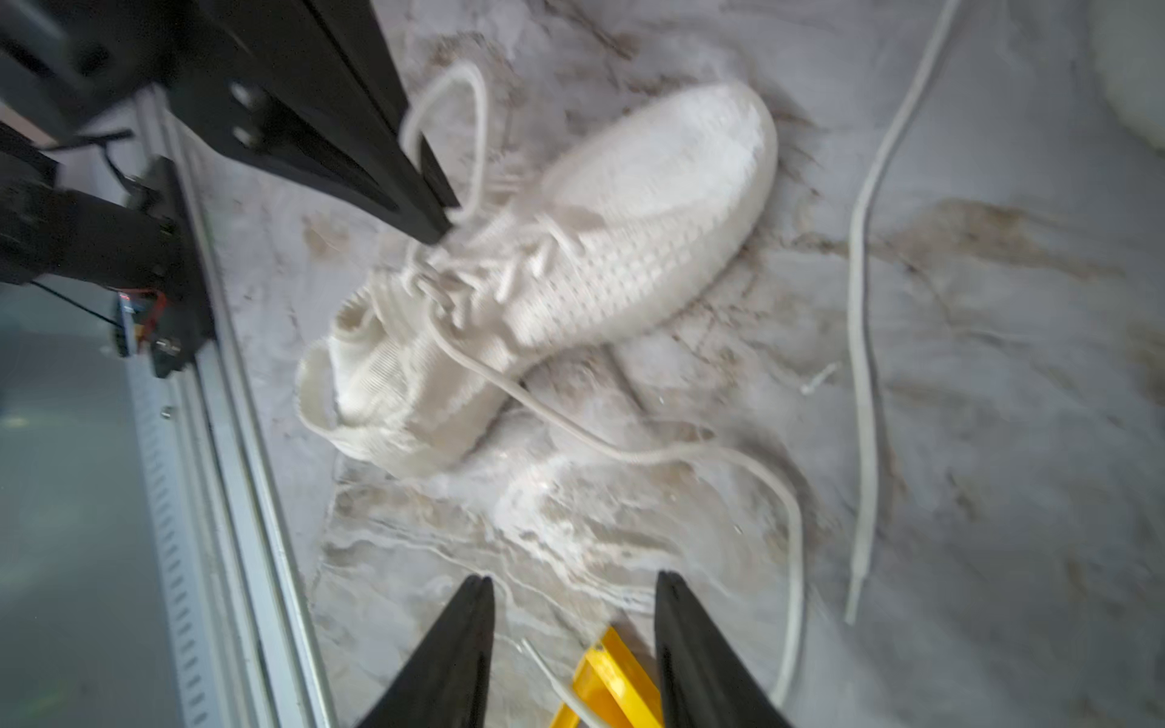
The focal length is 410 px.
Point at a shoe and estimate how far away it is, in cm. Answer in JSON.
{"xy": [604, 246], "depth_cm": 16.4}
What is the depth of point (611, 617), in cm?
18.3
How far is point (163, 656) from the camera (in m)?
0.295
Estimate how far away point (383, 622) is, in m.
0.229
